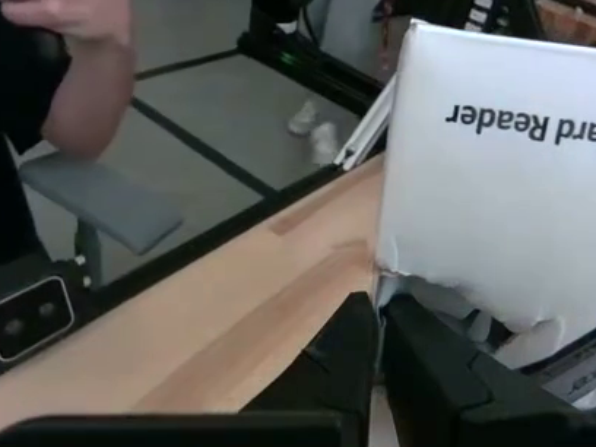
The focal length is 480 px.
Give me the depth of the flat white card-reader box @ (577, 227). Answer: 97 millimetres
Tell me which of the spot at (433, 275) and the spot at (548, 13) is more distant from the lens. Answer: the spot at (548, 13)
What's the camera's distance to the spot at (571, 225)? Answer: 97 millimetres
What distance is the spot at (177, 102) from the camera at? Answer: 1939 millimetres
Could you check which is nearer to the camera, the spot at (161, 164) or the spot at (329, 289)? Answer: the spot at (329, 289)
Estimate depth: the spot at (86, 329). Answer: 312 millimetres
